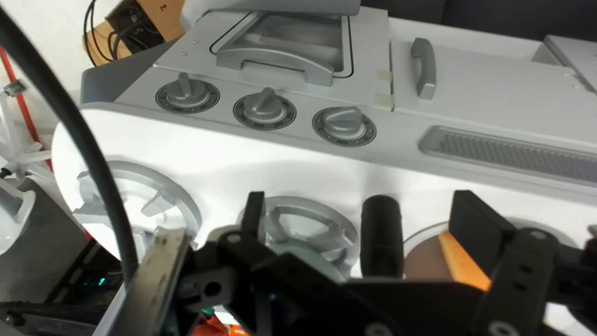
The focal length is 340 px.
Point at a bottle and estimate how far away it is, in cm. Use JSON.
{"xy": [381, 238], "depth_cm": 27.2}
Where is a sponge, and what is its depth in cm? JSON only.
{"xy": [461, 262], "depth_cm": 29.6}
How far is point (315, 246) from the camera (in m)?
0.328
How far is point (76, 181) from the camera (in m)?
0.343
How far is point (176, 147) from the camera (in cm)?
30.9
